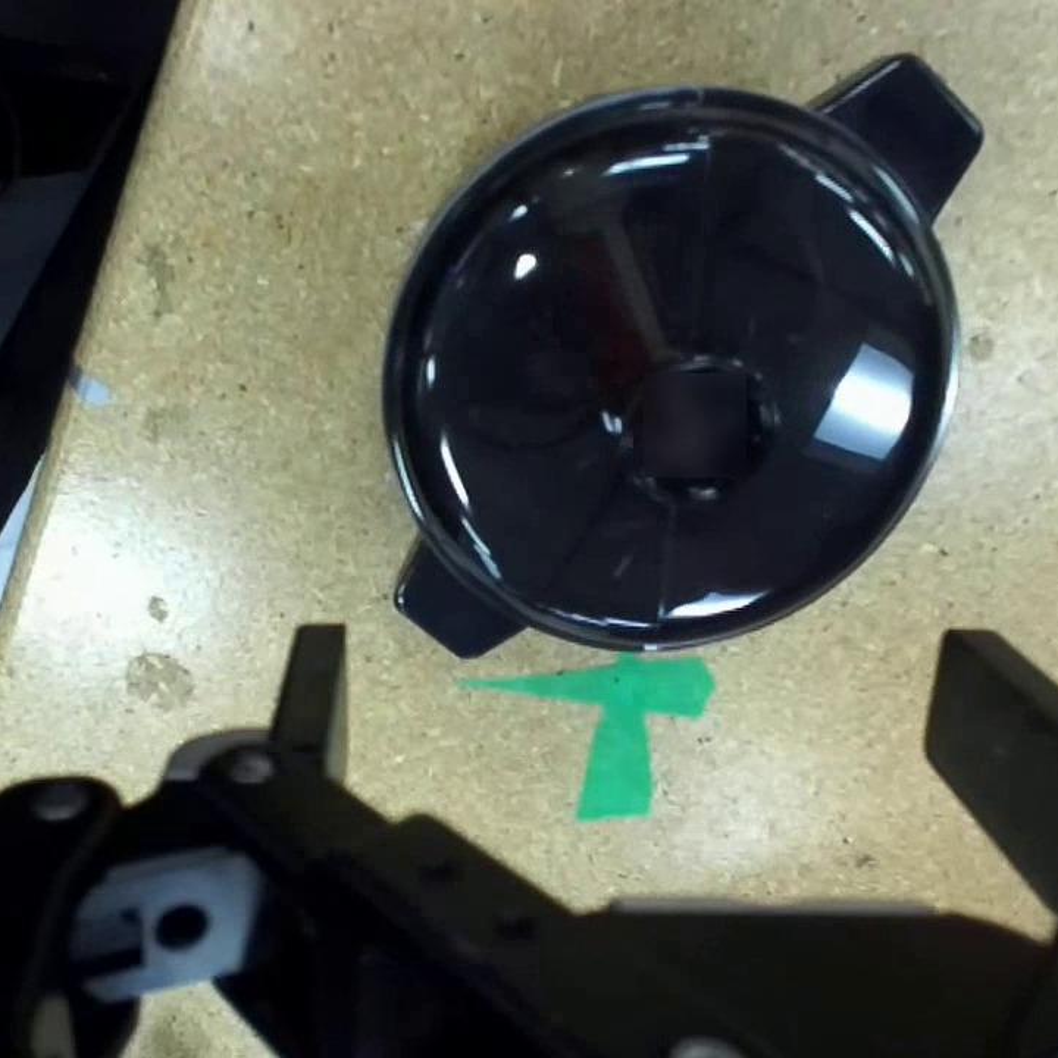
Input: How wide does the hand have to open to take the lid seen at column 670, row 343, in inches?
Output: 4.6 inches.
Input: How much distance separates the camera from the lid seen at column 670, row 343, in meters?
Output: 0.216 meters.
